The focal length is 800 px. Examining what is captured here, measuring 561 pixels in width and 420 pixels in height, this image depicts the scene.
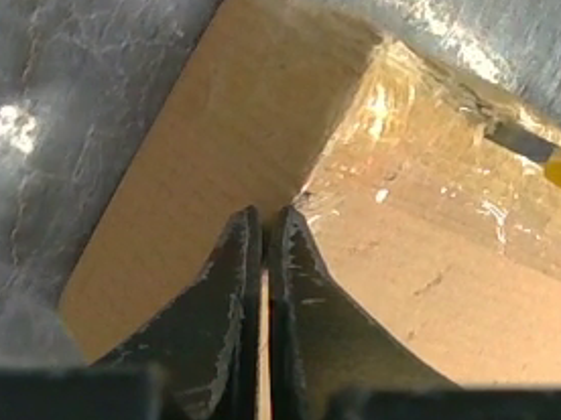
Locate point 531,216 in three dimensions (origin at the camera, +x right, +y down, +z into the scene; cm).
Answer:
(6.6, 0.1, 21.2)

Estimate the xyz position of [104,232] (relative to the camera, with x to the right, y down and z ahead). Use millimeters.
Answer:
(-40, 5, 185)

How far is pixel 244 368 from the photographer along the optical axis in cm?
8.5

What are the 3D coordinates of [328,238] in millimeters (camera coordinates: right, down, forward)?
(10, 5, 164)

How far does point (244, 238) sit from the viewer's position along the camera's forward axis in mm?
128

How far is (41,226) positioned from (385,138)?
3.12 inches

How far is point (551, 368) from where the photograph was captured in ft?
0.82

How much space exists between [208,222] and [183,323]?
7.0cm

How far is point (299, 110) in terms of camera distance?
0.500 ft

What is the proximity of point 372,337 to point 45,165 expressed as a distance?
10.6 centimetres

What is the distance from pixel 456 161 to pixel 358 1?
0.167 ft

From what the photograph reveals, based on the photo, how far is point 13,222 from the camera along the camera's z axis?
0.575 feet

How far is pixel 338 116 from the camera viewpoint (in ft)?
0.48

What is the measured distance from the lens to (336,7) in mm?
198

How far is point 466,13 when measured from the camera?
0.23 metres

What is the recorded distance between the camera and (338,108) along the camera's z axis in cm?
14.7

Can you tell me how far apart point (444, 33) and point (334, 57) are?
8.5cm
